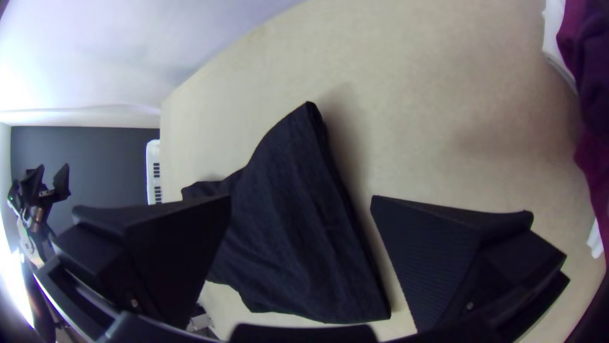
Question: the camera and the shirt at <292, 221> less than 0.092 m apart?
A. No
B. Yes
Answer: A

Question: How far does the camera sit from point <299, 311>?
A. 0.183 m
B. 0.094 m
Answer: A

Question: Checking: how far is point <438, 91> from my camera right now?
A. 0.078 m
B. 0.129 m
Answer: B

